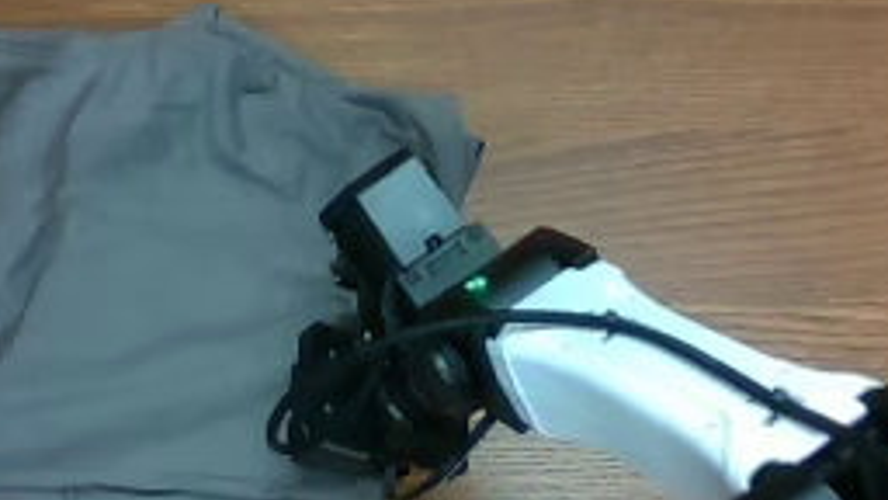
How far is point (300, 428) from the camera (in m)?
0.806
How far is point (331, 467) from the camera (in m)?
0.836
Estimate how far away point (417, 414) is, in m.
0.786
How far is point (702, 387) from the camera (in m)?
0.558
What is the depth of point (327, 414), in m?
0.814
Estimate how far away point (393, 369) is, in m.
0.788
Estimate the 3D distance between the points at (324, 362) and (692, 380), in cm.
29.2
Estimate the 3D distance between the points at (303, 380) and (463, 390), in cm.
15.3
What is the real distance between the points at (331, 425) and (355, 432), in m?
0.014
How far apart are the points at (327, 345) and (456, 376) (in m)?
0.163
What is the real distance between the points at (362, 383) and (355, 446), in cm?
3.3
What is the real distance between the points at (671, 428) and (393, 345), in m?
0.248
